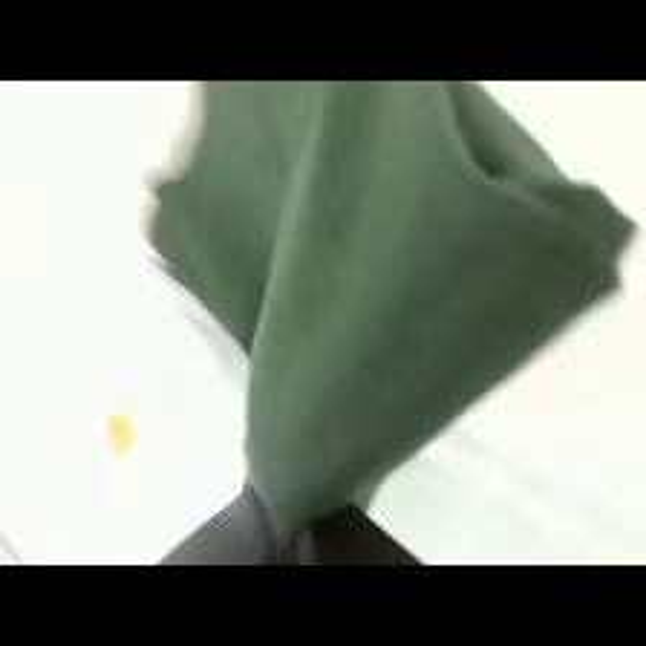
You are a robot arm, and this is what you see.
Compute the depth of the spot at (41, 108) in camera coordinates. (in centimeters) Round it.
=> Looks like 53 cm.
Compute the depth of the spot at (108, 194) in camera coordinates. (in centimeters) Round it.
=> Looks like 49 cm.
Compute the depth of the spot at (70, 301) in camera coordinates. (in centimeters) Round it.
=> Looks like 54 cm.
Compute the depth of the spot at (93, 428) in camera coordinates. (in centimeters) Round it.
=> Looks like 54 cm.
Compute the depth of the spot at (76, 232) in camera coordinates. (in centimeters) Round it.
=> Looks like 52 cm.
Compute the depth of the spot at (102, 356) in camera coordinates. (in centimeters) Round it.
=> Looks like 52 cm.
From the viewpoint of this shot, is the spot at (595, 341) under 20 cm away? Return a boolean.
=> False
